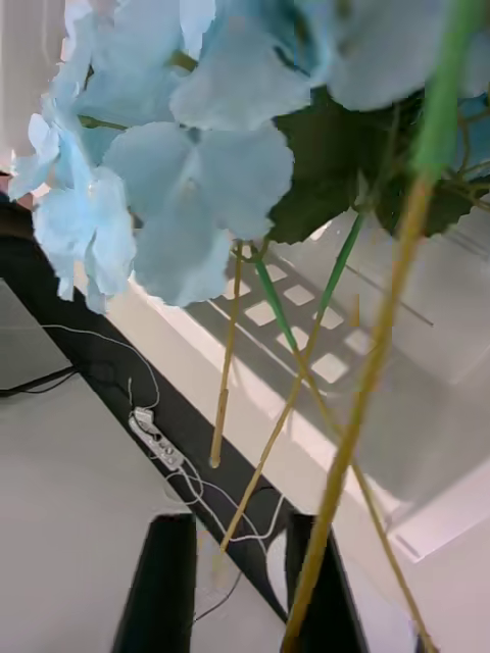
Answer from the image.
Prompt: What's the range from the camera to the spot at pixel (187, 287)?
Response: About 5 inches.

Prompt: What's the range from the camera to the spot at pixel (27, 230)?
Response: About 27 inches.

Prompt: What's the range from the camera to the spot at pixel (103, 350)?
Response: About 73 inches.

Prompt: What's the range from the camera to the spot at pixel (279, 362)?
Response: About 8 inches.

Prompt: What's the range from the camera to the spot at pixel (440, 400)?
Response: About 9 inches.

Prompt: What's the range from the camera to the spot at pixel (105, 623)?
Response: About 53 inches.

